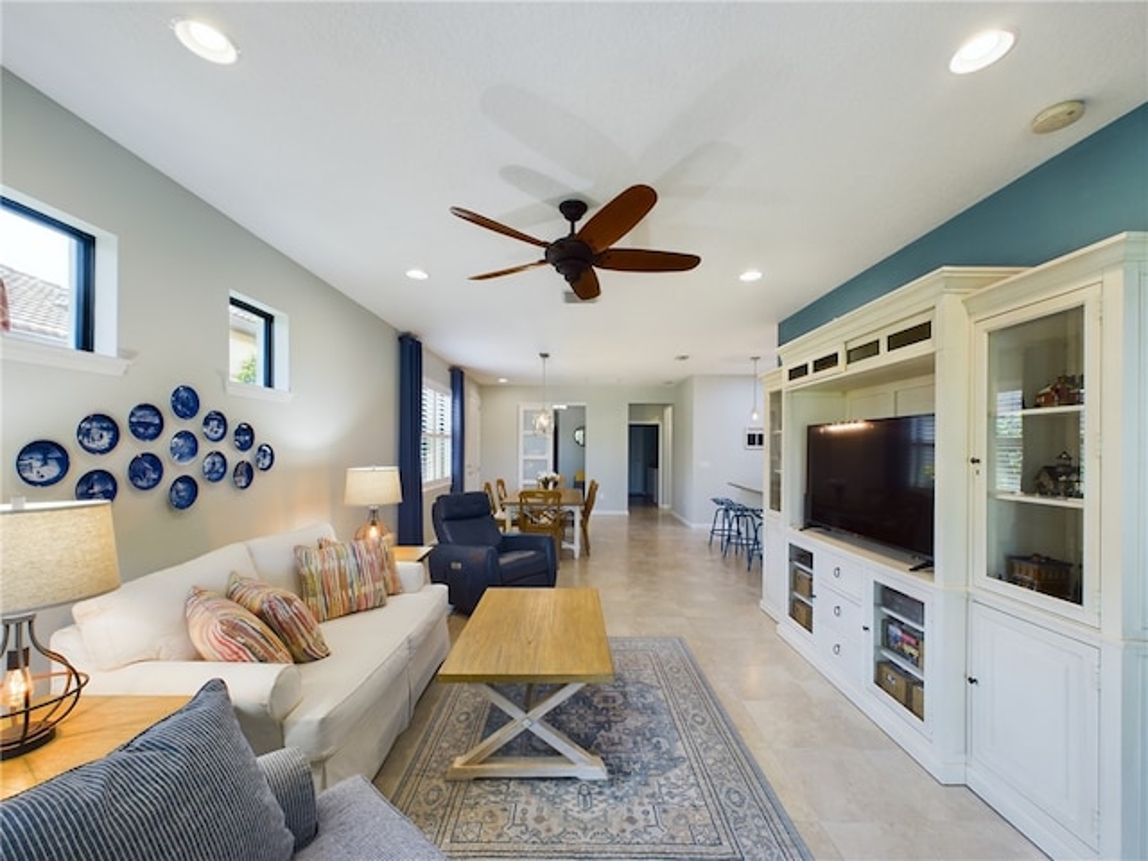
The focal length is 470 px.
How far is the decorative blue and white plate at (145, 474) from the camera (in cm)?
212.9
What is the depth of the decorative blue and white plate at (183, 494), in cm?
233.2
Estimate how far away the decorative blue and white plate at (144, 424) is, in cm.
213.5
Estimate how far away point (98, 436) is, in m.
1.919
